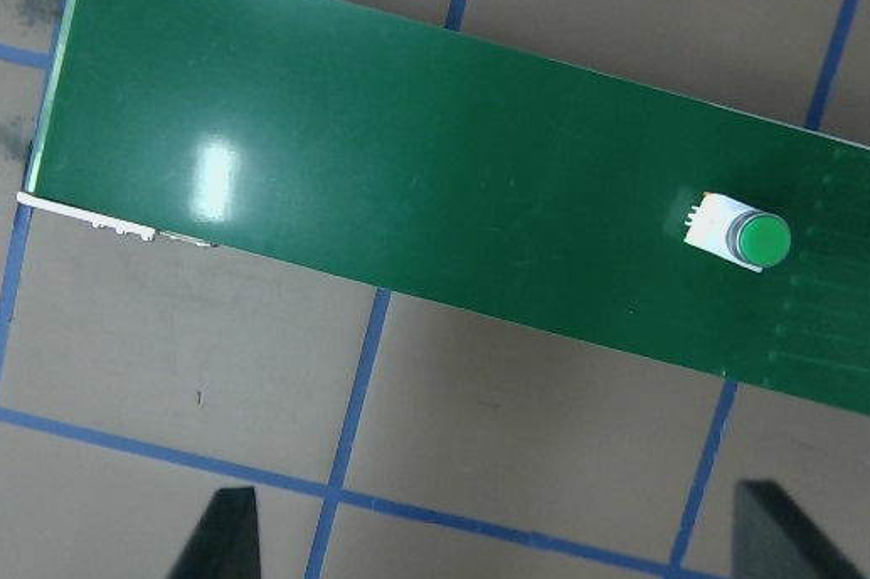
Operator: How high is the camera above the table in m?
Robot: 0.436 m
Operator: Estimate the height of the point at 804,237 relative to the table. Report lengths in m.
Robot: 0.000 m
